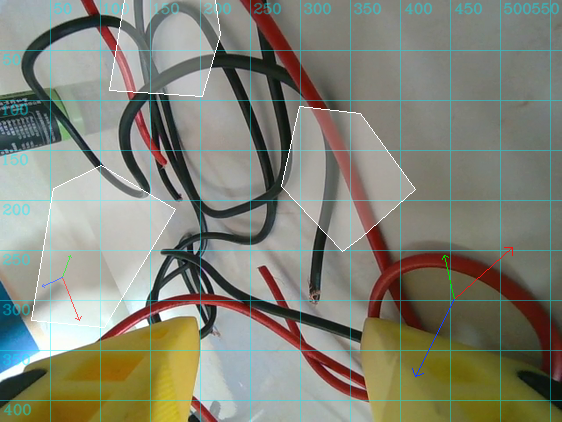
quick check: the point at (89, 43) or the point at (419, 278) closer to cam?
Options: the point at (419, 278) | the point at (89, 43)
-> the point at (419, 278)
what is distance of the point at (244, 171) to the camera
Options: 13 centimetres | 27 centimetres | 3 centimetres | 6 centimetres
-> 13 centimetres
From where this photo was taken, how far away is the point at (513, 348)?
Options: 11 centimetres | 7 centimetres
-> 7 centimetres
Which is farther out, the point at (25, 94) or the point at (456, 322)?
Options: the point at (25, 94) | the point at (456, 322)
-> the point at (25, 94)
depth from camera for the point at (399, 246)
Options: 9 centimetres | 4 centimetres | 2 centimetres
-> 9 centimetres
